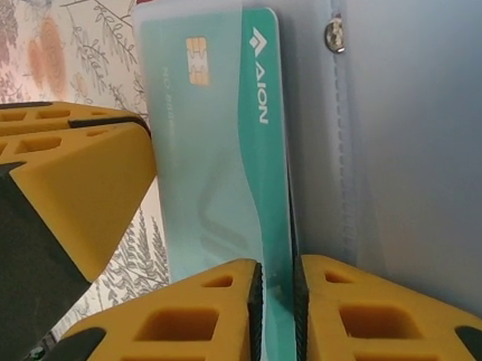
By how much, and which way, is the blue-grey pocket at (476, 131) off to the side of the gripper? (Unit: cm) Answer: Right: 3.0 cm
